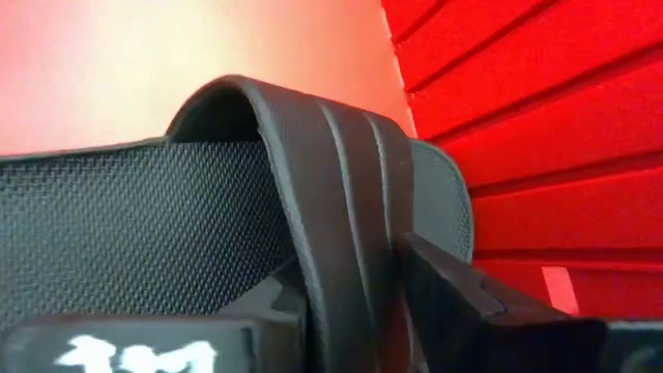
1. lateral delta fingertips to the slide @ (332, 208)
Left: 0.011 metres
